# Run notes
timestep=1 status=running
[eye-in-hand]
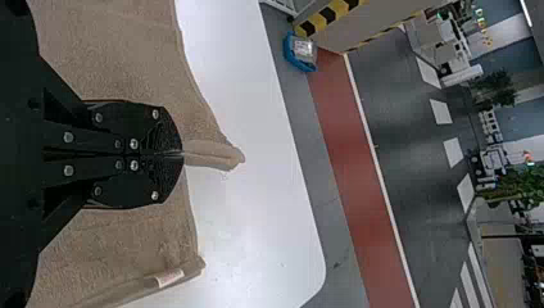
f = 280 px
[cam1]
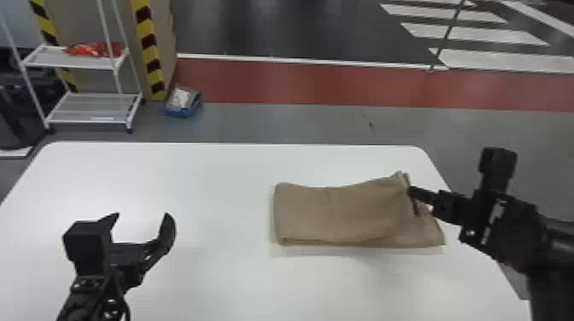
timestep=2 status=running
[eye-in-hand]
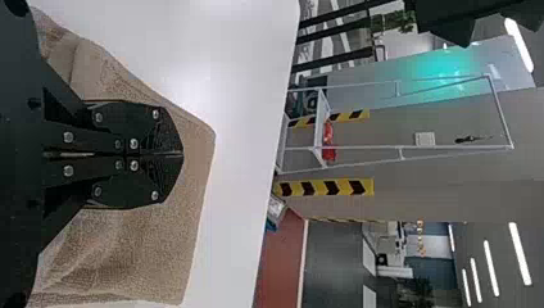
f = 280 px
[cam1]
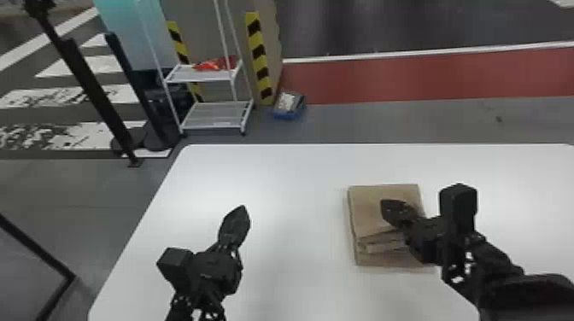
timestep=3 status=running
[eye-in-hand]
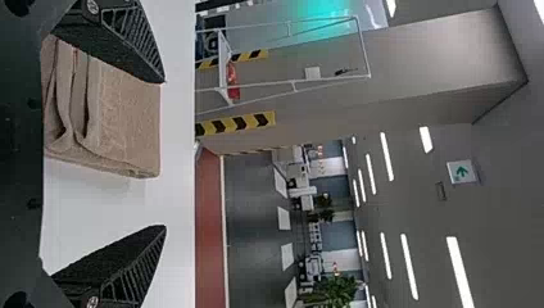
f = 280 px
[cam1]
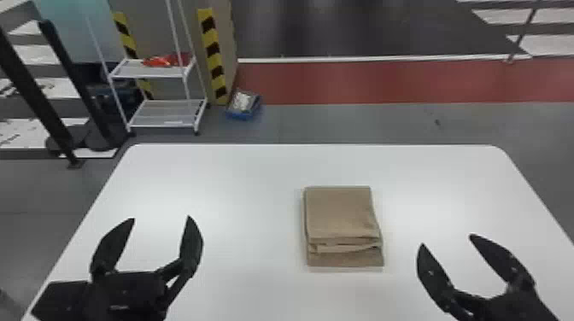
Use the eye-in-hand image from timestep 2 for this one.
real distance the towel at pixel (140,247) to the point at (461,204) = 7.5ft
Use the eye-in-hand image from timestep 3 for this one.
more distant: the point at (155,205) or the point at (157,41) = the point at (157,41)
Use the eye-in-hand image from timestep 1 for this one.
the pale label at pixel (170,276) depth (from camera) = 0.9ft
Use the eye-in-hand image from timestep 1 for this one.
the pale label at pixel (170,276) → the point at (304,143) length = 5.9ft
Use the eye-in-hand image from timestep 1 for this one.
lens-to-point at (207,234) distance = 1.1ft
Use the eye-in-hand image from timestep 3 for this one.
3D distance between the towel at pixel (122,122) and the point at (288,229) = 25.3ft
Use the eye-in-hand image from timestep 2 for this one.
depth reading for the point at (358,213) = 8.1ft
